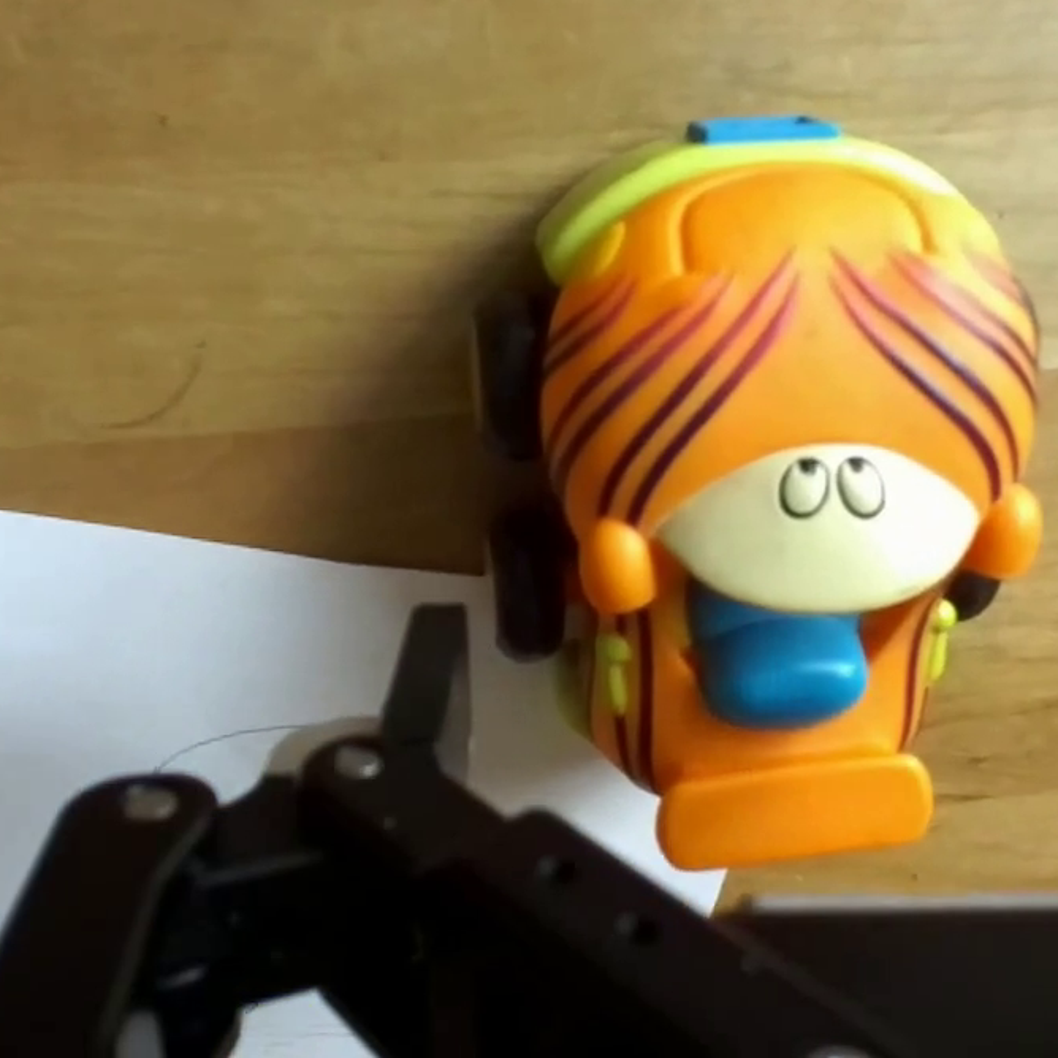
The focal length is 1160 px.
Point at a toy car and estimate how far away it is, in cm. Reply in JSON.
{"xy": [756, 387], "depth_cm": 15.9}
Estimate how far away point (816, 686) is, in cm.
16.8
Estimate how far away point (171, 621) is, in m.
0.233
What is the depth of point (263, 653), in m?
0.240
